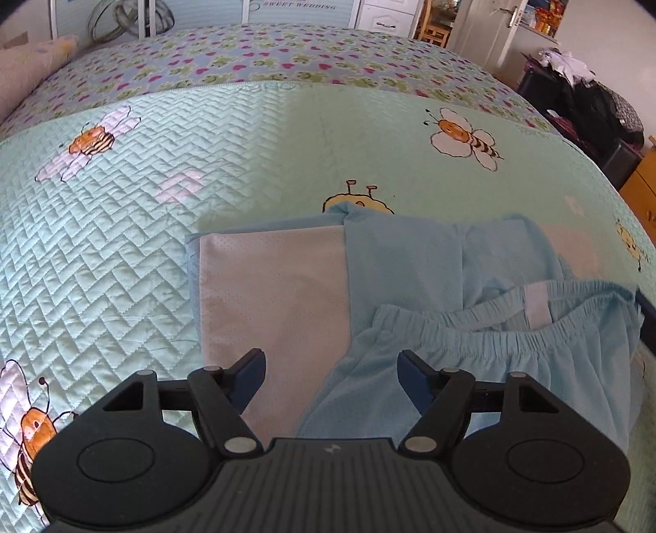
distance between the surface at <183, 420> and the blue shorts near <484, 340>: 0.210m
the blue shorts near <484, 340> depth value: 0.204m
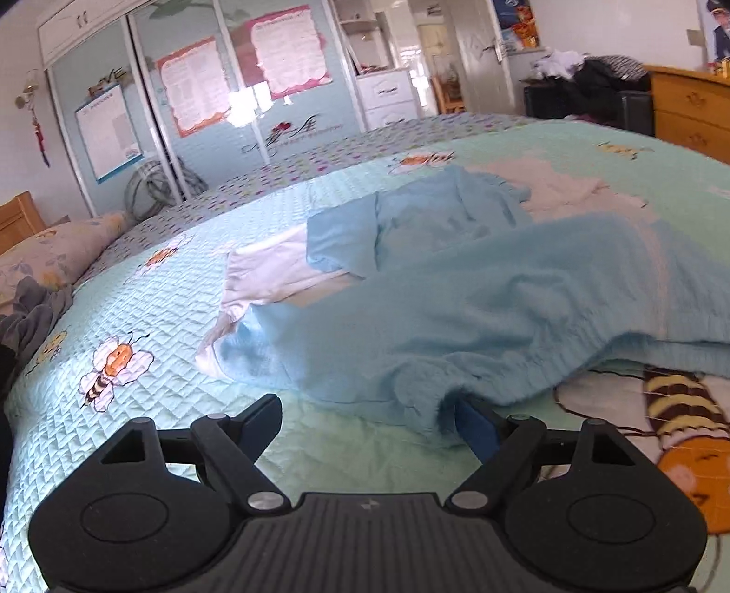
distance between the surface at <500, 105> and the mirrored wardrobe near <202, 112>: 2.197m
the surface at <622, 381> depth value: 0.145m
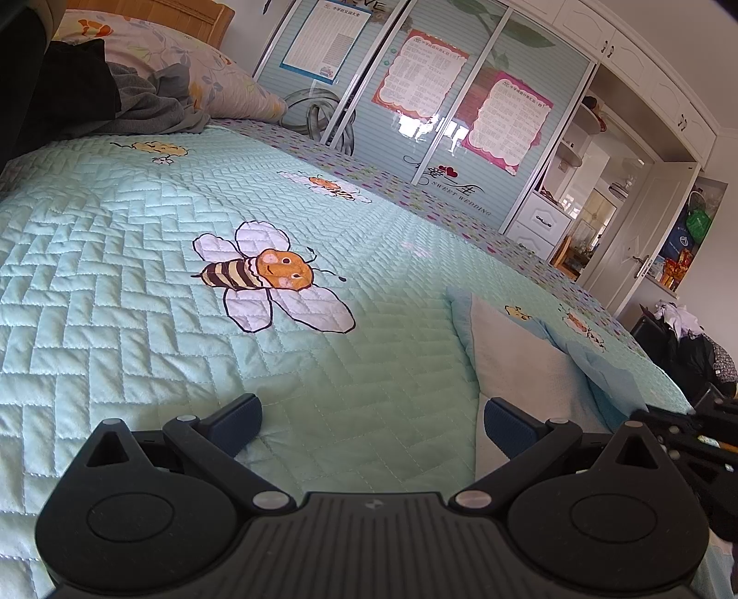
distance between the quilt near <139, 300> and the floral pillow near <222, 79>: 1.068m
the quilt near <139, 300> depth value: 0.156m
